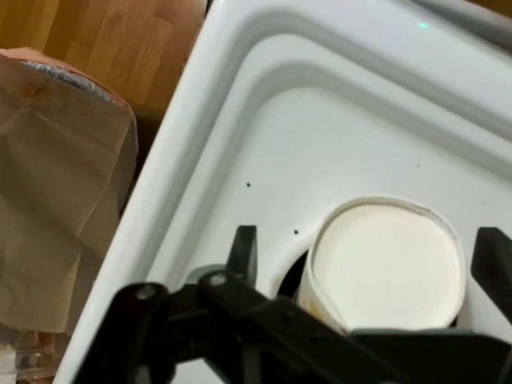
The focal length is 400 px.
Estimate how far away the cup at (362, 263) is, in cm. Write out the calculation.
True size ≈ 6.0 cm
Endpoints: (305, 263), (465, 263)
Size in the image = 465 - 305 = 160 px
Depth = focal length × true size / size in the image = 400 × 6.0 / 160 = 15.0 cm
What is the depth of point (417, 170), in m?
0.207
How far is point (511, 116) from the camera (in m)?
0.181
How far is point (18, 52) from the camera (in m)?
0.553
